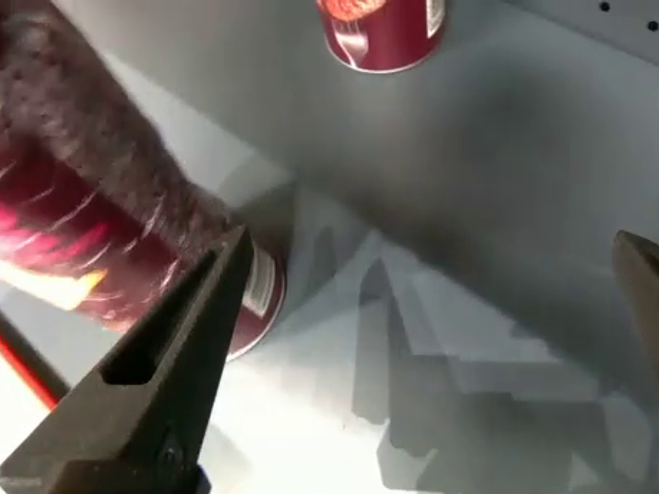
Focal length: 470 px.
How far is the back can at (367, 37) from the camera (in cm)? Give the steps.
True size ≈ 6.3 cm
Edges: (326, 37), (440, 37)
Size in pixels = 440 - 326 = 114 px
Depth = focal length × true size / size in pixels = 470 × 6.3 / 114 = 26.0 cm
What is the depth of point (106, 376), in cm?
7.7
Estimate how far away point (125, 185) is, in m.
0.13
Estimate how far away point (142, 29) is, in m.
0.31
